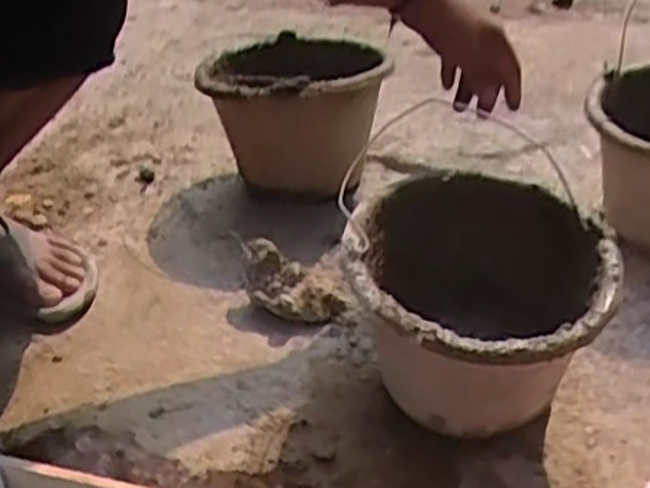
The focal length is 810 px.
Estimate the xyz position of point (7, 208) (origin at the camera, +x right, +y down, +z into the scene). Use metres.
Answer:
(-0.408, -0.046, 1.040)

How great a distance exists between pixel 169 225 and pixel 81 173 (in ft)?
0.63

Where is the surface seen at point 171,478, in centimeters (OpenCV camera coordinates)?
(-13.3, 20.3, 70.5)

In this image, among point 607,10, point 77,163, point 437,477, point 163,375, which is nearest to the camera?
point 437,477

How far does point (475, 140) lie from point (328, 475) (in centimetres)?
60.2

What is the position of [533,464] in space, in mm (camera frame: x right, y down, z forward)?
(175, 185, 690)

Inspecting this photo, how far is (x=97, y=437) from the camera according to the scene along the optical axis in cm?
74.9

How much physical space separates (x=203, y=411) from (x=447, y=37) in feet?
1.36

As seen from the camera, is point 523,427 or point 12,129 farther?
point 12,129

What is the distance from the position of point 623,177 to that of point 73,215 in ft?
2.17

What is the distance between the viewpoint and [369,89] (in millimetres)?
919

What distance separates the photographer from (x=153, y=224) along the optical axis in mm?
1004

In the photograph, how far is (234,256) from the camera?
36.45 inches

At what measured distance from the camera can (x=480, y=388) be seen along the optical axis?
0.62m

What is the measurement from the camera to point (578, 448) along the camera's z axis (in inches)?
27.75

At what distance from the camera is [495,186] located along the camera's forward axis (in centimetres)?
77.4

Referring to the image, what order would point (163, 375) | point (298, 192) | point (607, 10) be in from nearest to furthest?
point (163, 375), point (298, 192), point (607, 10)

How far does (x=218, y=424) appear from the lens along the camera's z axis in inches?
29.17

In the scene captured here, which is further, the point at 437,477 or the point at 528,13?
the point at 528,13

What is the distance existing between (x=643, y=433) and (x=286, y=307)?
0.35m

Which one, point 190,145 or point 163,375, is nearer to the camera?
point 163,375

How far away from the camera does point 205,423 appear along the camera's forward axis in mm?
740

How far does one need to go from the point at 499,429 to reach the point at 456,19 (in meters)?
0.36
